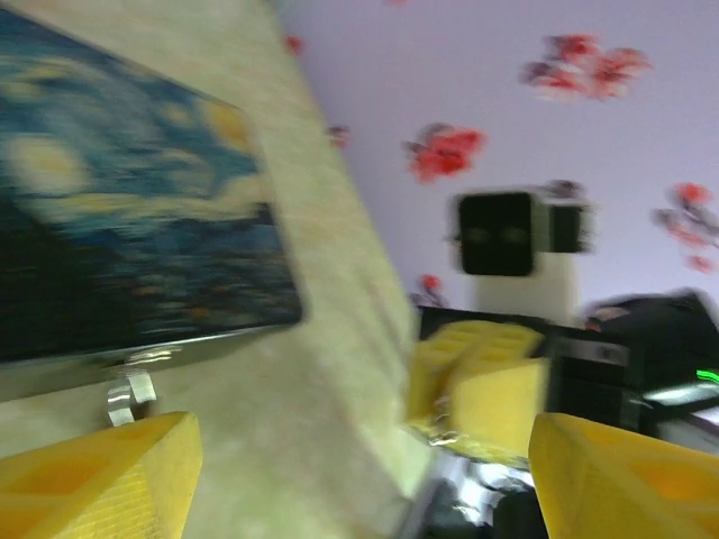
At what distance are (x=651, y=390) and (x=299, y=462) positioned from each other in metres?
0.263

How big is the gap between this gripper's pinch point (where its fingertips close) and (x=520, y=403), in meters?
0.073

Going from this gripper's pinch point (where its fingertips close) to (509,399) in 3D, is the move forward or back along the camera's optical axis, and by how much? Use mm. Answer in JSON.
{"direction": "forward", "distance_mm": 49}

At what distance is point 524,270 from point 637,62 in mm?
528

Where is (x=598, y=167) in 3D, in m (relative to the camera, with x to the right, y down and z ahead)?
(0.331, -0.140, 0.608)

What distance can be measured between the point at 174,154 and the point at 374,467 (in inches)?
13.73

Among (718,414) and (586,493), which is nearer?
(586,493)

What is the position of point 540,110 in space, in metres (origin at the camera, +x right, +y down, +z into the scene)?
(0.257, -0.225, 0.622)

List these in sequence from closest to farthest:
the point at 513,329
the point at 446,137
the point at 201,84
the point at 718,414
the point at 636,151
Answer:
1. the point at 513,329
2. the point at 718,414
3. the point at 201,84
4. the point at 636,151
5. the point at 446,137

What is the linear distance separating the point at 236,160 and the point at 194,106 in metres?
0.044

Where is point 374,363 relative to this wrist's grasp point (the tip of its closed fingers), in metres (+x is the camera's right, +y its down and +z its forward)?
(0.017, 0.083, 0.432)

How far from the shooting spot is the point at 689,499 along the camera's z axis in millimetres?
62

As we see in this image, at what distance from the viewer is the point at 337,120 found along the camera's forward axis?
745 mm

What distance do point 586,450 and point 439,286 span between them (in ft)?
2.181

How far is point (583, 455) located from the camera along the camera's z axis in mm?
73

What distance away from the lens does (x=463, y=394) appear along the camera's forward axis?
14.1 centimetres

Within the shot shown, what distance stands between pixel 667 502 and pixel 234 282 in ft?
0.781

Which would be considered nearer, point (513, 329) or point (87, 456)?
point (87, 456)

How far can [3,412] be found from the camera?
219mm

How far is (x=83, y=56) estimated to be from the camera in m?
0.238

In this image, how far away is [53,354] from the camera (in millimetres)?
169

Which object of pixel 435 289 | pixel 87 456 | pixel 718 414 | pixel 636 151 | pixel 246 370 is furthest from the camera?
pixel 435 289

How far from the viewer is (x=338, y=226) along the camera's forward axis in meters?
0.593

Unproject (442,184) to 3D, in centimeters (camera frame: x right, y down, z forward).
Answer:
(13.0, -13.3, 69.7)

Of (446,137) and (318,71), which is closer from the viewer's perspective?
(446,137)

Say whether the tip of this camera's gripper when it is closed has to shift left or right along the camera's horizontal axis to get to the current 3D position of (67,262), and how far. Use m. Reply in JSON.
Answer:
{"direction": "left", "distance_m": 0.126}

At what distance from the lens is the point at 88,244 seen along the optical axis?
198 mm
